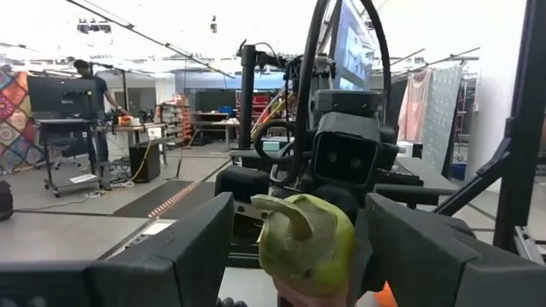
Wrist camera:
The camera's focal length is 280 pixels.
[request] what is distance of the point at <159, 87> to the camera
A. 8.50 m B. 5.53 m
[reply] B
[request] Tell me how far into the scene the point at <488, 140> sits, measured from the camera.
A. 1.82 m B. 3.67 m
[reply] B
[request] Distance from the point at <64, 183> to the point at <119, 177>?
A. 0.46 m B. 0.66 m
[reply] B
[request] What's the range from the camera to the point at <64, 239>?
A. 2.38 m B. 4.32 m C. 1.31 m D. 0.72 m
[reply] A
